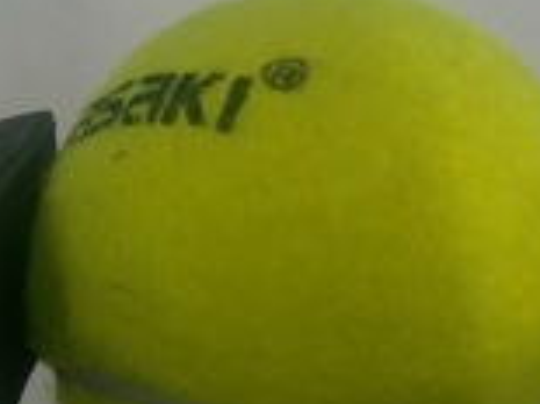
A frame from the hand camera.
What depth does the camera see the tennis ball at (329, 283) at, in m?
0.068 meters
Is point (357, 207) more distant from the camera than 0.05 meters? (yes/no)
yes
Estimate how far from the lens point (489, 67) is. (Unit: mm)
78 millimeters
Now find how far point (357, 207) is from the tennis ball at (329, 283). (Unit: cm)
0.7 centimeters
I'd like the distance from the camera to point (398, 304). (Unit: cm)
6.7 centimeters
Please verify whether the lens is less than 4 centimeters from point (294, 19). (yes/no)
no
